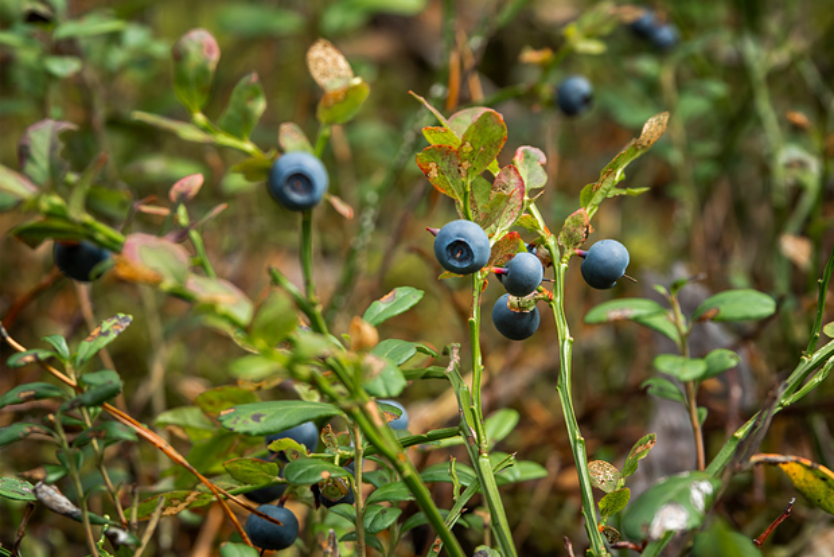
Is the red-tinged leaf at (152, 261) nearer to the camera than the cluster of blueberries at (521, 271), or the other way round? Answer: The red-tinged leaf
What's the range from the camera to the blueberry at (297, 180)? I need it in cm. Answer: ~14.9 cm
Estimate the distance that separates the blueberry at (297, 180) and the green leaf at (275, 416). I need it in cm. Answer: ~3.3 cm
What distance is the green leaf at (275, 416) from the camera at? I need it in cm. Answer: ~14.6 cm
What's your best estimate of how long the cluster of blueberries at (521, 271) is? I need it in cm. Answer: ~2.5 cm
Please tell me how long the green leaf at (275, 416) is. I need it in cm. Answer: ~1.6 cm
